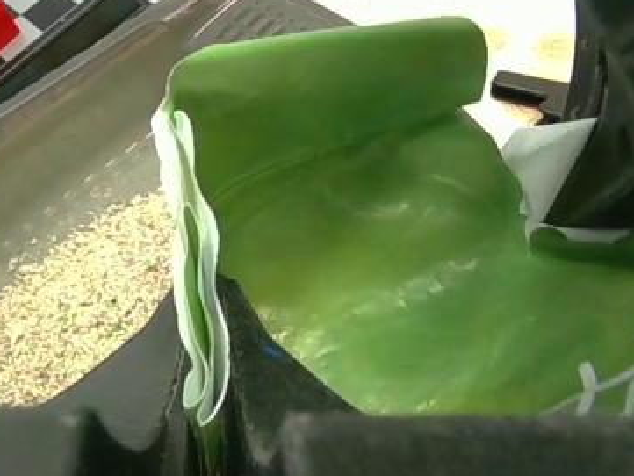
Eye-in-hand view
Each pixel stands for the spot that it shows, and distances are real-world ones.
### How far would I have to move to get from the spot at (164, 208) to the spot at (109, 125) in a straight line? Reply in plain English.
The estimated distance from the spot at (109, 125) to the spot at (164, 208) is 73 mm.

### Estimate the camera's range to the spot at (615, 34). Reply in plain English.
The spot at (615, 34) is at a depth of 105 mm.

### Is the spot at (211, 16) at a shallower depth than the spot at (568, 21)?
yes

### Tell me: the spot at (109, 125) or the spot at (631, 28), which is nearer the camera? Reply in plain English.
In the comparison between the spot at (109, 125) and the spot at (631, 28), the closer to the camera is the spot at (631, 28).

### At what distance from the camera does the spot at (164, 208) appear? Reply in plain English.
The estimated depth of the spot at (164, 208) from the camera is 430 mm.

### So how far away from us is the spot at (50, 380) in this picture? Reply in plain English.
The spot at (50, 380) is at a depth of 388 mm.

### How far do you reckon the spot at (631, 28) is from the spot at (50, 380)? Reply in plain English.
Measured point to point, the spot at (631, 28) and the spot at (50, 380) are 366 mm apart.

### Let me check the distance from the spot at (211, 16) to the spot at (568, 21). Reply in plain English.
The Euclidean distance from the spot at (211, 16) to the spot at (568, 21) measures 235 mm.

